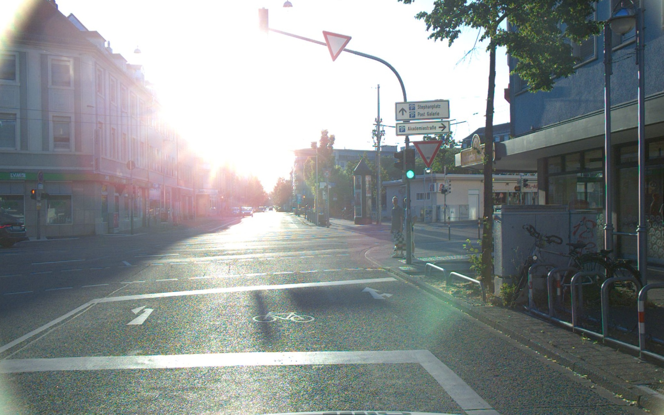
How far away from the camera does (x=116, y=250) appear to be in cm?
2097

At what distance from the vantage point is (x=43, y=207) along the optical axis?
33.6 m

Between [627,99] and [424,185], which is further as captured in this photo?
[424,185]

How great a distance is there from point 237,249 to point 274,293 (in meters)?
10.9

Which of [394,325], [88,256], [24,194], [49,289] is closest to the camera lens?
[394,325]

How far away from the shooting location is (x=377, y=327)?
7.40 meters

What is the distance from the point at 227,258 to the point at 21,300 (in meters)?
7.63

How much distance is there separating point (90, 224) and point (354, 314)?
30.9 metres

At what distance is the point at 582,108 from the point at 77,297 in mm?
13037

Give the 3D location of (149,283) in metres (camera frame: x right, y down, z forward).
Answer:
(-3.91, 1.56, 11.59)

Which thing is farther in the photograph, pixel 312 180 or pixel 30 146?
pixel 312 180

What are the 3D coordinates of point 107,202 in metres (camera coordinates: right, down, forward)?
(-15.57, -0.12, 37.77)

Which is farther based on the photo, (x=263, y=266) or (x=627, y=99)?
(x=263, y=266)

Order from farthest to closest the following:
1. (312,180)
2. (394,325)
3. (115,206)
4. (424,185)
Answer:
(312,180) > (424,185) > (115,206) > (394,325)

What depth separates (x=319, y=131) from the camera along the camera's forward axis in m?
53.5

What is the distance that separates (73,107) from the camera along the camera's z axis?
3456cm

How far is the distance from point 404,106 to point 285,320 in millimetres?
9250

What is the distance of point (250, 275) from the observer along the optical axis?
12.9m

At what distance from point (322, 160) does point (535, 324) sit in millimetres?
45173

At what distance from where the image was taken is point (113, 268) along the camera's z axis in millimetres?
14768

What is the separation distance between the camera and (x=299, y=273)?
1339 centimetres

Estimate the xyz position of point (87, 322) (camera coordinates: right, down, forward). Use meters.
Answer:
(-3.42, 1.55, 7.65)

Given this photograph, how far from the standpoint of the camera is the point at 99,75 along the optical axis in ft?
121
